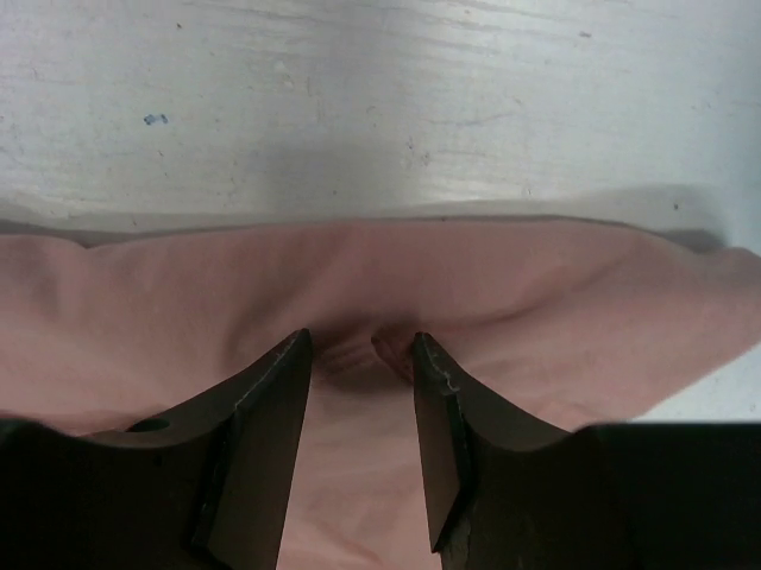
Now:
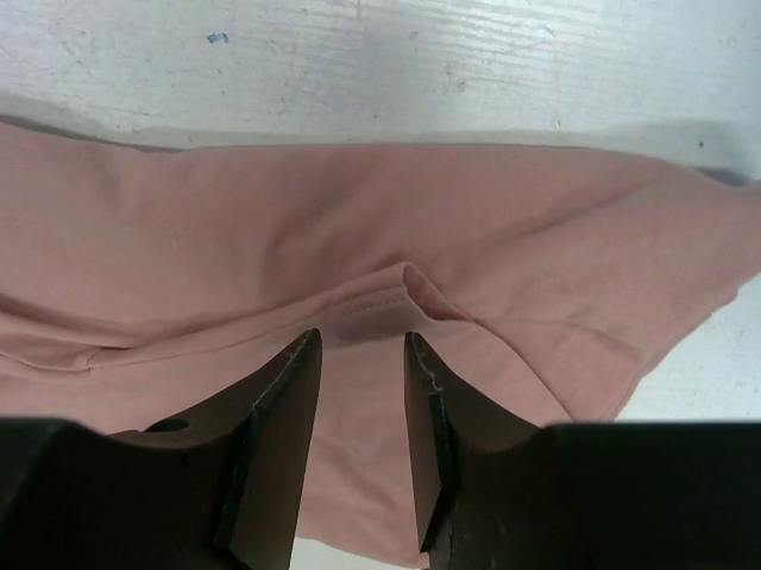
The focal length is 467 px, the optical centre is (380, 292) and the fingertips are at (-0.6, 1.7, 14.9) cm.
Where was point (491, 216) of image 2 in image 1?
[468, 294]
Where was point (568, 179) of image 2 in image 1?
[545, 249]
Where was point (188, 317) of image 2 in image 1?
[141, 409]
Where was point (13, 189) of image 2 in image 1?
out of view
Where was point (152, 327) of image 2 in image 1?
[102, 416]
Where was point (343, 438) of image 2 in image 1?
[322, 514]
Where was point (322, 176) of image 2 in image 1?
[283, 258]
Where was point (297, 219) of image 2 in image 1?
[256, 308]
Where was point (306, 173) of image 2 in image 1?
[265, 255]
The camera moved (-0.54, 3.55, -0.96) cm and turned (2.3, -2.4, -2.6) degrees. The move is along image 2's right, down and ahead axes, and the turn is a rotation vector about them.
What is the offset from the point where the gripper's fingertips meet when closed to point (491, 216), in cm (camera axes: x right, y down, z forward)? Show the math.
Match in image 1: (468, 294)
Lens distortion: small
With the camera's turn undone = (468, 294) rotated by (-2.3, 2.4, 2.6) degrees = (488, 317)
Shift in y = 317 − 216 = 101 px
Pixels from centre = 317 − 292 = 25 px
Depth = (focal length × move down − pixels from centre × move ahead) ÷ shift = (467 × 3.55 − 25 × (-0.96)) ÷ 101 = (1657.85 − (-24)) ÷ 101 = 1681.85 ÷ 101 = 16.7 cm
Right of the camera = (x − centre x) × depth ÷ focal length = (491 − 380) × 16.7 ÷ 467 = 4.0 cm
Down from the camera = (y − centre y) × depth ÷ focal length = (216 − 292) × 16.7 ÷ 467 = -2.7 cm
Offset = (right, down, depth) − fingertips = (4.0, -2.7, 16.7) − (-0.6, 1.7, 14.9) = (4.6, -4.4, 1.8) cm
Would the fingertips close on that exact spot? no
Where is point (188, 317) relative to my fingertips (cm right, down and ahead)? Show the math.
Match in image 1: (141, 409)
Lens distortion: small
With the camera's turn undone = (141, 409) rotated by (-2.3, 2.4, 2.6) degrees = (157, 416)
Shift in y = 416 − 317 = 99 px
Pixels from centre = 416 − 292 = 124 px
Depth = (focal length × move down − pixels from centre × move ahead) ÷ shift = (467 × 3.55 − 124 × (-0.96)) ÷ 99 = (1657.85 − (-119.04)) ÷ 99 = 1776.89 ÷ 99 = 17.9 cm
Right of the camera = (x − centre x) × depth ÷ focal length = (188 − 380) × 17.9 ÷ 467 = -7.4 cm
Down from the camera = (y − centre y) × depth ÷ focal length = (317 − 292) × 17.9 ÷ 467 = 1.0 cm
Offset = (right, down, depth) − fingertips = (-7.4, 1.0, 17.9) − (-0.6, 1.7, 14.9) = (-6.8, -0.7, 3.0) cm
Would the fingertips close on that exact spot? no
